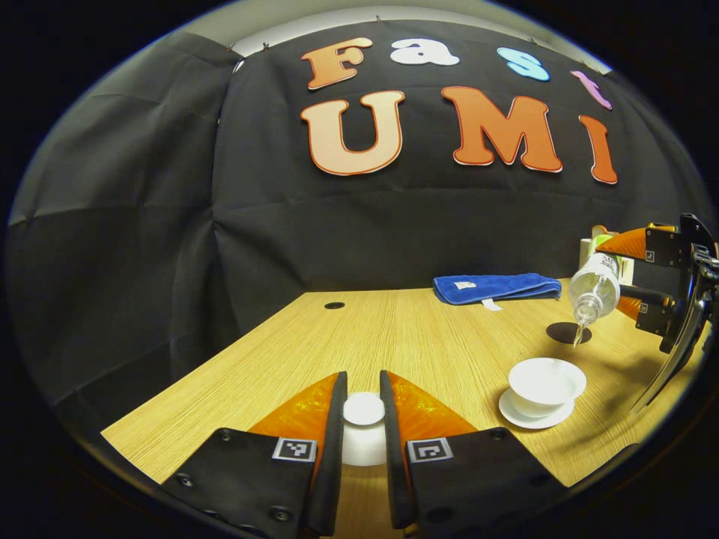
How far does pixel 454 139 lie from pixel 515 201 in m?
0.276

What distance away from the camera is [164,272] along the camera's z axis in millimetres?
475

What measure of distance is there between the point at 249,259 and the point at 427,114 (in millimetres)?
772

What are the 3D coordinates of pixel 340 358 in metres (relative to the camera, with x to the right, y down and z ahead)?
(-0.032, 0.170, 0.374)

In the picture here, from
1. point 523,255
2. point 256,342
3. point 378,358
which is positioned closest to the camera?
point 378,358

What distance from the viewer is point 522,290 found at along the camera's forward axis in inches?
21.41

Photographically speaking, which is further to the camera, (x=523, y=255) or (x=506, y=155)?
(x=523, y=255)

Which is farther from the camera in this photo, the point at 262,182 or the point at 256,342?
the point at 262,182

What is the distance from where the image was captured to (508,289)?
0.568 meters

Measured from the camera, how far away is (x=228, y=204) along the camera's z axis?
0.672m

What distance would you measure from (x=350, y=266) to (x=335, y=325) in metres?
0.277

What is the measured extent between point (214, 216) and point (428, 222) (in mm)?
680

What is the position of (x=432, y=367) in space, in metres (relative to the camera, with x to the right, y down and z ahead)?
(0.112, 0.169, 0.326)

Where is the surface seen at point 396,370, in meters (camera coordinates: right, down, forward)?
(0.056, 0.172, 0.329)

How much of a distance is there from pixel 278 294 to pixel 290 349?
0.426m

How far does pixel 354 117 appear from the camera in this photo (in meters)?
0.598

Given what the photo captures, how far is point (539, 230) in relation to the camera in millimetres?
589

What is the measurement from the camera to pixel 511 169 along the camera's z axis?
551 millimetres

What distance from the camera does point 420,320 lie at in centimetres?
52.7

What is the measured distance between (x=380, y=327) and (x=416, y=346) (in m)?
0.118

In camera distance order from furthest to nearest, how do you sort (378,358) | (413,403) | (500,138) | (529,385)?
(500,138) > (378,358) > (529,385) > (413,403)

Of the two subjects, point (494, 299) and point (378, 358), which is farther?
point (494, 299)

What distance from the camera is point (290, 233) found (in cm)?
74.0
